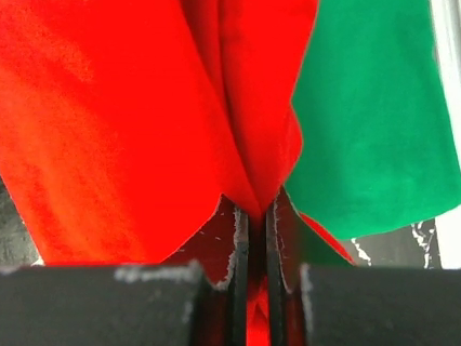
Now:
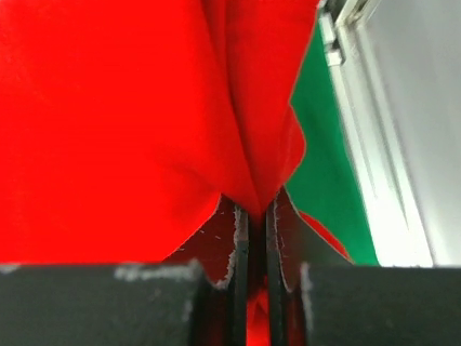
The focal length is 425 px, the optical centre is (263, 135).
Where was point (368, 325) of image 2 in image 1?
on the gripper
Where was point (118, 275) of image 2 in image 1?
on the gripper
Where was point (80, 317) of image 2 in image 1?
on the gripper
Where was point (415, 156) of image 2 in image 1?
out of view
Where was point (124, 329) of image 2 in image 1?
on the gripper
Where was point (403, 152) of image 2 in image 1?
out of view
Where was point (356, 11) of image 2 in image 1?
out of view
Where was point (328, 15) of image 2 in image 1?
out of view
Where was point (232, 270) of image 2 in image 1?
on the gripper
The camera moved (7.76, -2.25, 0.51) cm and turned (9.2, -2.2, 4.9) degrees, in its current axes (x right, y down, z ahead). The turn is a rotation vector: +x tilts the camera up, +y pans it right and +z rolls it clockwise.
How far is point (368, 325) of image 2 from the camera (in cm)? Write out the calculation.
Same point in image 1: it moves with the camera, so can't triangulate
Depth ≈ 3.1 cm
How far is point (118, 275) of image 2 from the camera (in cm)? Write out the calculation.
Same point in image 1: it moves with the camera, so can't triangulate
Depth ≈ 3.4 cm
